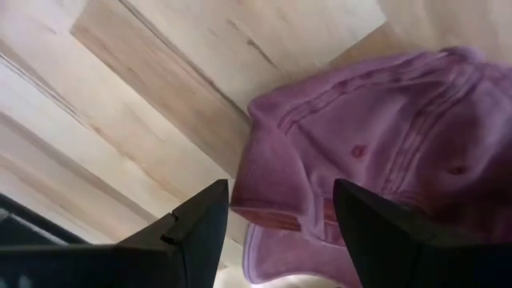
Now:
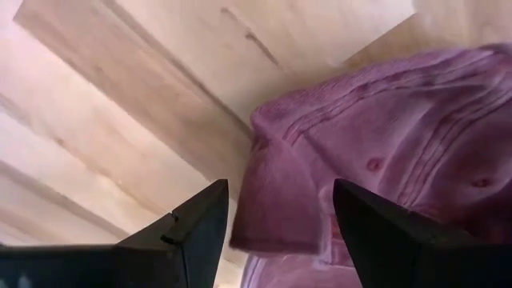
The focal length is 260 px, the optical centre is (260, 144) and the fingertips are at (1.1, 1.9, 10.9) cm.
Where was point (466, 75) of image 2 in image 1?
[425, 73]
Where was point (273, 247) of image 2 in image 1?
[267, 214]
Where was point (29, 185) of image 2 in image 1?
[70, 166]
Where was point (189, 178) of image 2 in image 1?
[199, 161]
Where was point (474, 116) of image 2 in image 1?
[442, 109]
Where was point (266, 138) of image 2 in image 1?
[262, 126]
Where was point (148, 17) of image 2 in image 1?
[169, 28]
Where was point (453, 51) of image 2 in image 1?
[413, 53]
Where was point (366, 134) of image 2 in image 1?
[350, 125]
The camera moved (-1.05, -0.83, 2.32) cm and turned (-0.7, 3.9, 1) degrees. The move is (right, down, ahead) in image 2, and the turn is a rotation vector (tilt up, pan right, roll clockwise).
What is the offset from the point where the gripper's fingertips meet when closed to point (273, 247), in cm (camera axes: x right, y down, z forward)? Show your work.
Match in image 1: (267, 214)
Lens distortion: small
With the camera's turn undone = (267, 214) rotated by (0.7, -3.9, -1) degrees = (250, 211)
Shift in y = 211 - 247 = -36 px
Pixels from centre = 211 - 144 = 67 px
Depth = (focal length * move down - pixels from centre * move ahead) / shift = (260 * (-0.83) - 67 * 2.32) / (-36) = (-215.8 - 155.44) / (-36) = -371.24 / (-36) = 10.3 cm
Right of the camera = (x - centre x) * depth / focal length = (273 - 260) * 10.3 / 260 = 0.5 cm
Down from the camera = (y - centre y) * depth / focal length = (247 - 144) * 10.3 / 260 = 4.1 cm
Offset = (right, down, depth) - fingertips = (0.5, 4.1, 10.3) - (1.1, 1.9, 10.9) = (-0.6, 2.2, -0.6) cm
Is that point where the fingertips would close? no
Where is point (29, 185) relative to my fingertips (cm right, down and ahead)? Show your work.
Match in image 1: (70, 166)
Lens distortion: small
With the camera's turn undone = (70, 166) rotated by (0.7, -3.9, -1) degrees = (42, 168)
Shift in y = 168 - 185 = -17 px
Pixels from centre = 168 - 144 = 24 px
Depth = (focal length * move down - pixels from centre * move ahead) / shift = (260 * (-0.83) - 24 * 2.32) / (-17) = (-215.8 - 55.68) / (-17) = -271.48 / (-17) = 16.0 cm
Right of the camera ≈ -14.5 cm
Down from the camera ≈ 2.6 cm
Offset = (right, down, depth) - fingertips = (-14.5, 2.6, 16.0) - (1.1, 1.9, 10.9) = (-15.6, 0.7, 5.1) cm
Is that point where the fingertips would close? no
